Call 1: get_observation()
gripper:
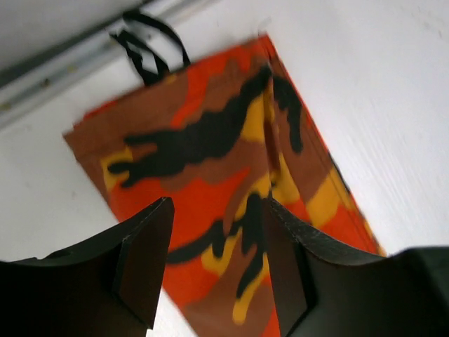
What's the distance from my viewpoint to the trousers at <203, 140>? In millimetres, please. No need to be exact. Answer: 242 millimeters.
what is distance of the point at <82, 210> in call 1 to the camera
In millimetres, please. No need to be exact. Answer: 234 millimeters.
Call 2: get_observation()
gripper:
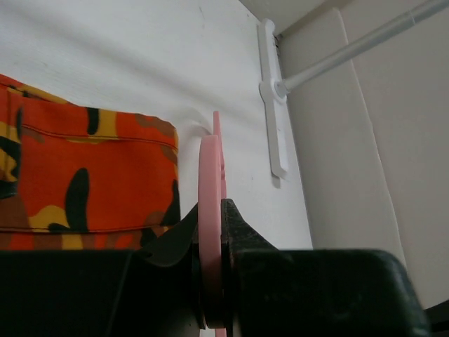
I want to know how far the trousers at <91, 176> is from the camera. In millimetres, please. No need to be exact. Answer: 215 millimeters.
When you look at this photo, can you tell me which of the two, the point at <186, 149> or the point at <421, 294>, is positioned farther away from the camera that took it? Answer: The point at <421, 294>.
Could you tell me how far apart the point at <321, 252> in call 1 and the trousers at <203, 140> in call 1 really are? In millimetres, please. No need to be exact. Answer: 181 millimeters.
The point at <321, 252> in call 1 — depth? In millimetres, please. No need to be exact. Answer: 73 millimeters.
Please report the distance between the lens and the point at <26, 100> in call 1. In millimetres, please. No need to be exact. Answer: 229 millimeters.
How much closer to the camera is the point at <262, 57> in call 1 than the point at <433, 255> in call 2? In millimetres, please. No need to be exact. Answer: 217 millimeters.
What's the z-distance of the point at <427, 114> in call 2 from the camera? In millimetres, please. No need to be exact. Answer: 498 millimeters.
